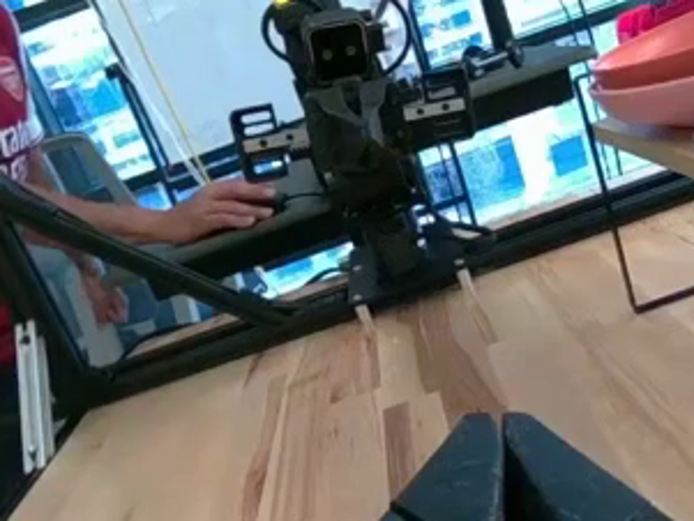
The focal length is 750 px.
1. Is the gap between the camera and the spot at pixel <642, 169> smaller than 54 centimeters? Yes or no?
no
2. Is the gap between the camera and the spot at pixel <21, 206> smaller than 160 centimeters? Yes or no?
yes
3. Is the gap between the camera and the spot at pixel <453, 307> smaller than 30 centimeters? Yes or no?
no
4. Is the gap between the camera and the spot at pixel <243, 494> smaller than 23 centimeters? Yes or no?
no
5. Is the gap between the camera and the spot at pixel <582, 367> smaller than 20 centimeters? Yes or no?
no
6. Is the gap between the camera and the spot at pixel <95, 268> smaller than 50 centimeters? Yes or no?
no
